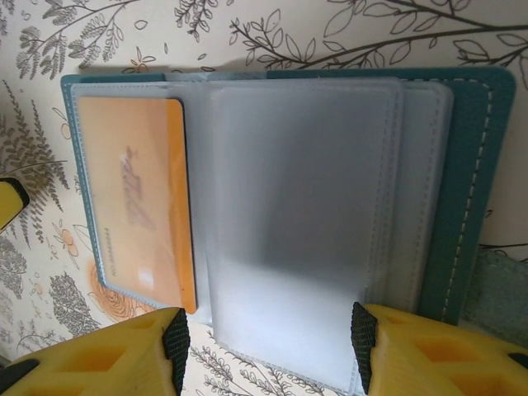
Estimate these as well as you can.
Question: Looking through the gripper camera, what's the vertical distance between the gripper's aim line and the open teal wallet? No need to be exact. Answer in a sentence.
Answer: Viewed through the wrist-mounted camera, the open teal wallet is displaced vertically from the gripper's boresight by 4 cm up.

Question: Is the yellow-orange card further left than the gripper is?
Answer: yes

Question: Measure the sideways offset of the open teal wallet from the jaws. No need to be exact. Answer in a sentence.
Answer: The left-right offset of the open teal wallet with respect to the end effector is 5 cm right.

Question: The yellow-orange card - up or down from the gripper's centerline in the wrist image? Answer in a sentence.
Answer: In the camera picture, the jaws need to travel toward the yellow-orange card by going up.

